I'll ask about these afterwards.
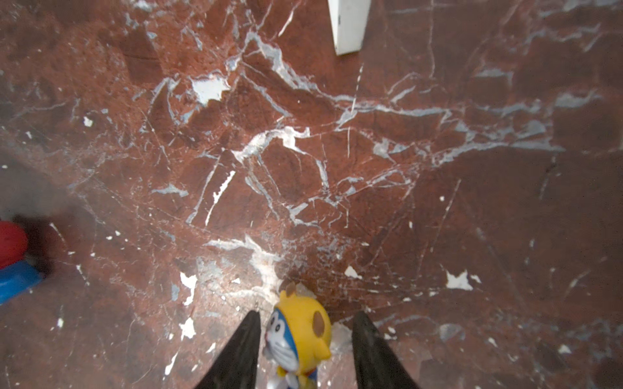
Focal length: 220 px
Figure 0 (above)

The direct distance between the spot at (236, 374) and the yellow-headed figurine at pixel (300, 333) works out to 1.1 in.
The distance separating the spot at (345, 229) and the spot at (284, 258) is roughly 1.4 in.
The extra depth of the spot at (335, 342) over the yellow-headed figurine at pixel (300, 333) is 1.1 in.
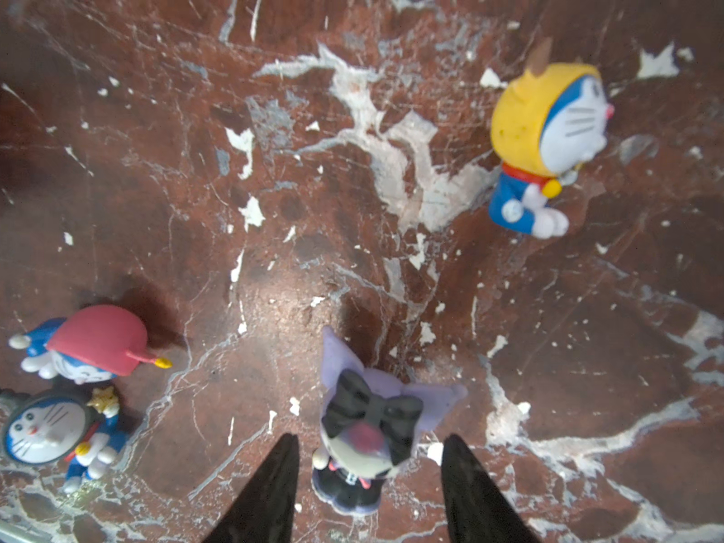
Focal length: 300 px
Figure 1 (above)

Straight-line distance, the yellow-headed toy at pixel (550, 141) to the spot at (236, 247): 4.4 in.
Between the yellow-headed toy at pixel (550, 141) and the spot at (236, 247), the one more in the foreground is the yellow-headed toy at pixel (550, 141).
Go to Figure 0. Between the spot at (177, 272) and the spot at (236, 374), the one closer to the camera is the spot at (236, 374).
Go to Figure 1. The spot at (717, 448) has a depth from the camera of 4.8 in.
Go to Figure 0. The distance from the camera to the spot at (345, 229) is 4.4 in.
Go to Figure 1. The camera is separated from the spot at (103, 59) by 4.4 in.
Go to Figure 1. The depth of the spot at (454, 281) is 4.6 in.
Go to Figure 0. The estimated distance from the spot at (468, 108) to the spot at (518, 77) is 1.0 in.
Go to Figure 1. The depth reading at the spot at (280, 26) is 4.1 in.
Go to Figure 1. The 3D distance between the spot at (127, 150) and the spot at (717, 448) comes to 10.2 in.
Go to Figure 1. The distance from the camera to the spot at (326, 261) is 4.8 in.
